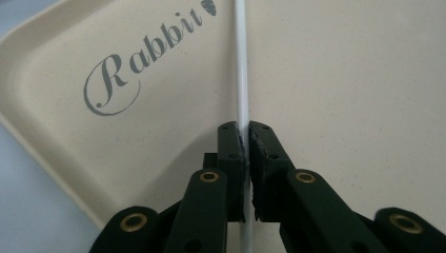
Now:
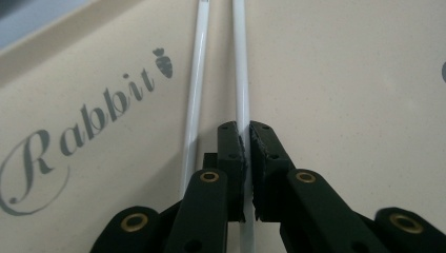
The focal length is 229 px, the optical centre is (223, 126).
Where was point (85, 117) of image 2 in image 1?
[148, 45]
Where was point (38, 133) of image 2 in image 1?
[111, 56]
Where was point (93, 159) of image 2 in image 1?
[158, 76]
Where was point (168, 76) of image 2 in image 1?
[213, 14]
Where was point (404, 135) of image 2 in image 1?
[419, 59]
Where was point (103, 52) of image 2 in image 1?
out of view
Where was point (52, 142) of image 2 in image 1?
[123, 63]
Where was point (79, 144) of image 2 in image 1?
[145, 65]
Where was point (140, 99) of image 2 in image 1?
[191, 31]
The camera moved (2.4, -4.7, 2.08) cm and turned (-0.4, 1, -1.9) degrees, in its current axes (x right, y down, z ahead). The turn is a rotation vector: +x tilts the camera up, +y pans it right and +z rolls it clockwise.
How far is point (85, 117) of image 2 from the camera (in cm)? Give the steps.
In image 1: (148, 45)
Lens distortion: small
With the camera's turn undone = (148, 45) rotated by (0.4, -1, 1.9) degrees = (146, 40)
Shift in y = 40 − 117 = -77 px
Pixels from centre = 40 − 126 = -86 px
Depth = (focal length × move down − pixels from centre × move ahead) / shift = (229 × (-4.7) − (-86) × 2.08) / (-77) = (-1076.3 − (-178.88)) / (-77) = -897.42 / (-77) = 11.7 cm
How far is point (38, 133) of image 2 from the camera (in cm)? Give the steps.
In image 1: (111, 56)
Lens distortion: small
With the camera's turn undone = (111, 56) rotated by (0.4, -1, 1.9) degrees = (108, 50)
Shift in y = 50 − 133 = -83 px
Pixels from centre = 50 − 126 = -76 px
Depth = (focal length × move down − pixels from centre × move ahead) / shift = (229 × (-4.7) − (-76) × 2.08) / (-83) = (-1076.3 − (-158.08)) / (-83) = -918.22 / (-83) = 11.1 cm
